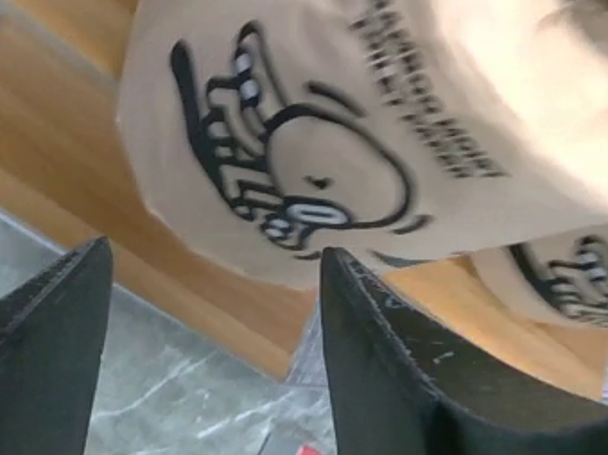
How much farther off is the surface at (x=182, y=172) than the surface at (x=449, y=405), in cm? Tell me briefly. Estimated 11.3 centimeters.
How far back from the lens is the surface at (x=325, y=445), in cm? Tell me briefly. Approximately 52.7 centimeters.
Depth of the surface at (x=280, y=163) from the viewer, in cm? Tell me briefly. Depth: 15.9 centimeters.
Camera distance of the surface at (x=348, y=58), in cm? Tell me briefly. Close to 13.2 centimeters.
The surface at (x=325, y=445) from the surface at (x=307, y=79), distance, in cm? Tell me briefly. 43.0 centimeters
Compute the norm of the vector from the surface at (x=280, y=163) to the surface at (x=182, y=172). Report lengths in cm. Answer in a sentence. I'd say 3.6 centimeters.
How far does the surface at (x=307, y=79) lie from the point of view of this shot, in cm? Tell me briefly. Close to 14.1 centimeters.
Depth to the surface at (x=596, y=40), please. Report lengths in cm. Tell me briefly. Around 14.1 centimeters.
